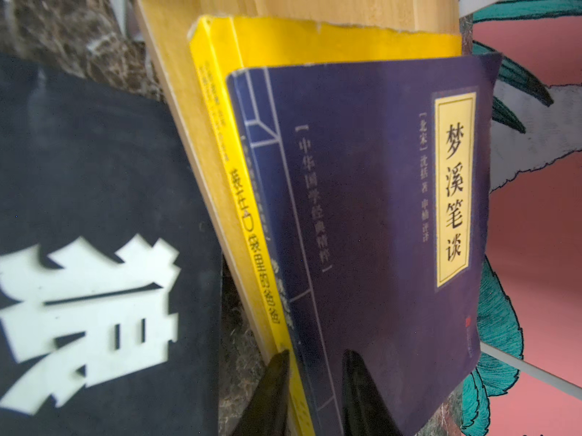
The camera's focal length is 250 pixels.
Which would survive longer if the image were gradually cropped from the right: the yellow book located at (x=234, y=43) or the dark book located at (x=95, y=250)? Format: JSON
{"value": "the dark book"}

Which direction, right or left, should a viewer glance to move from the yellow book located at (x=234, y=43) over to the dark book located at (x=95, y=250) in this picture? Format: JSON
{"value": "left"}

